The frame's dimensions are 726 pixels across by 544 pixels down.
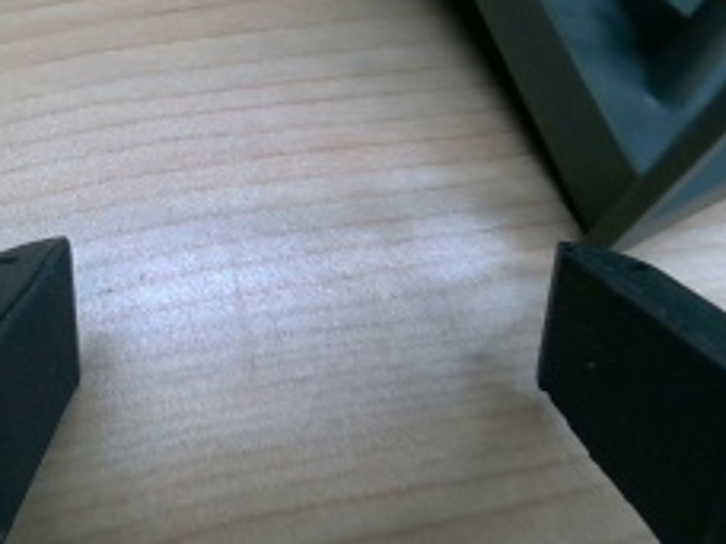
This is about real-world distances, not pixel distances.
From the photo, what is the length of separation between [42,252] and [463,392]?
0.223 feet

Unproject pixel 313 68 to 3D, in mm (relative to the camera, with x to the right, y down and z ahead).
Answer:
(-10, -41, 136)

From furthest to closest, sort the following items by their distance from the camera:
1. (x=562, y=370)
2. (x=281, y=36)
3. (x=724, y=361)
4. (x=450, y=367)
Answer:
1. (x=281, y=36)
2. (x=450, y=367)
3. (x=562, y=370)
4. (x=724, y=361)

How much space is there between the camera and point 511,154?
0.446ft

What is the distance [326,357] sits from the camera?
112 millimetres

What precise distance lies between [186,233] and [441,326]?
45 millimetres

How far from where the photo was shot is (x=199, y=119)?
4.97 inches

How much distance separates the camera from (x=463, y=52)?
0.145 m

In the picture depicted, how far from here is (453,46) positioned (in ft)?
0.476

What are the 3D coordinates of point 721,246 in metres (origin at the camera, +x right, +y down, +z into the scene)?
(0.063, -0.005, 0.136)

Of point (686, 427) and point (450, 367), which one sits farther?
point (450, 367)

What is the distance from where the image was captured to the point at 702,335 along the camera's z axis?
7.6cm

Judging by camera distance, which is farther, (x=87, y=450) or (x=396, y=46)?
(x=396, y=46)

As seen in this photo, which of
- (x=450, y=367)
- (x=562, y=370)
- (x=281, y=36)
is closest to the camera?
(x=562, y=370)

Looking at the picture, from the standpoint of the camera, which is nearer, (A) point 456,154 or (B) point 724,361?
(B) point 724,361

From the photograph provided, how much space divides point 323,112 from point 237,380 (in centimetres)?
5.5

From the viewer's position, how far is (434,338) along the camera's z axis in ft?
0.384

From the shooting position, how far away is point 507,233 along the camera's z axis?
12.8 cm

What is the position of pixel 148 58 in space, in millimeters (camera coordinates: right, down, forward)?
(-42, -42, 130)

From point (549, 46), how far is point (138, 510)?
0.097m

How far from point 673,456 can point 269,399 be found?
55 millimetres

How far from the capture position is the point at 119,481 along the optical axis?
0.320ft
